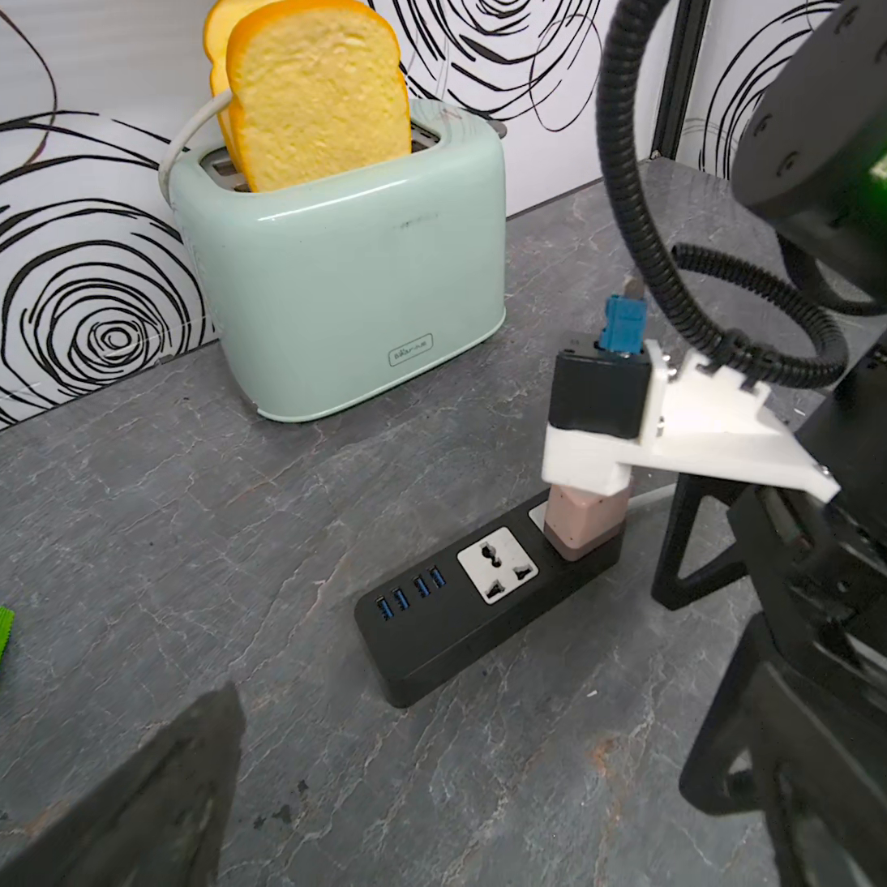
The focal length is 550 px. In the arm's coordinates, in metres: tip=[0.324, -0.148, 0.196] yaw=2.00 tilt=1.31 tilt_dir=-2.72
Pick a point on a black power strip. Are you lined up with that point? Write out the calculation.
Black power strip: pixel (496, 577)
Going straight down, the gripper lands: below the picture
Error right in the picture ≈ 0.005 m
Error up in the picture ≈ 0.124 m
Picture right, in the arm's axes = (cos(yaw), sin(yaw)) = (cos(2.00), sin(2.00)) = (-0.416, 0.909)
Picture up, in the arm's axes = (-sin(yaw), cos(yaw)) = (-0.909, -0.416)
Move = error right * picture right + error up * picture up = 0.005 * (-0.416, 0.909) + 0.124 * (-0.909, -0.416) = (-0.115, -0.047) m
Goal = tip + move = (0.324, -0.148) + (-0.115, -0.047) = (0.209, -0.195) m
Distance to move = sqrt((-0.115)^2 + (-0.047)^2) = 0.124 m
Lined up (within 0.02 m)? 0.124 >= 0.02, so no
